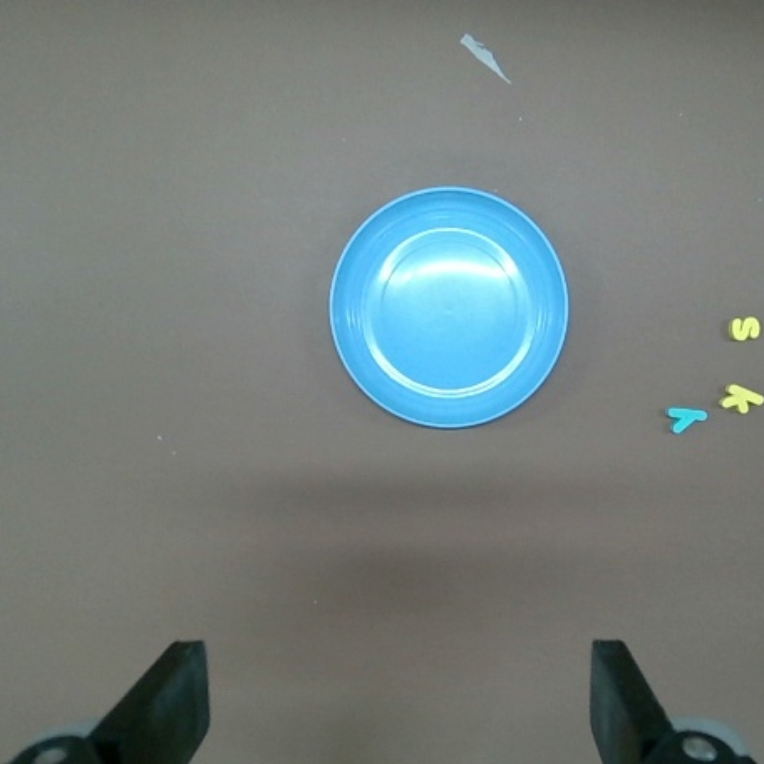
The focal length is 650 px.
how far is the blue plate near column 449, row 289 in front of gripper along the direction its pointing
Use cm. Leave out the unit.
40.1
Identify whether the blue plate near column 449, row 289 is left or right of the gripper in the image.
right
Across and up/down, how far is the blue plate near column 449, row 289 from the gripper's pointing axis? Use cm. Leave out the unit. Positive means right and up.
(1.6, 13.0)
